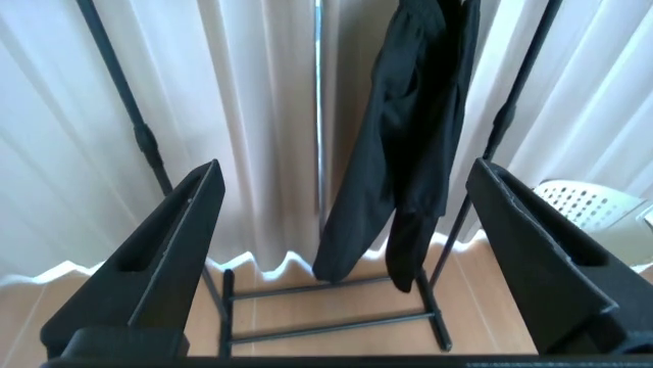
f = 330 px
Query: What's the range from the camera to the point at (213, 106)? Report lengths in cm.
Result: The depth is 80.3 cm.
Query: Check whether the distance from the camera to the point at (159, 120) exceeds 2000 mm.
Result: no
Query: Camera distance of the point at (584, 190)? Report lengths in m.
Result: The camera is 1.254 m from the point at (584, 190).
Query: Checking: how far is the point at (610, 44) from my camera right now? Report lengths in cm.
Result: It's roughly 78.0 cm from the lens.
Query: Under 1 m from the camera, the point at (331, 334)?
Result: no
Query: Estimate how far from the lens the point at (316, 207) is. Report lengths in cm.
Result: Around 114.8 cm.
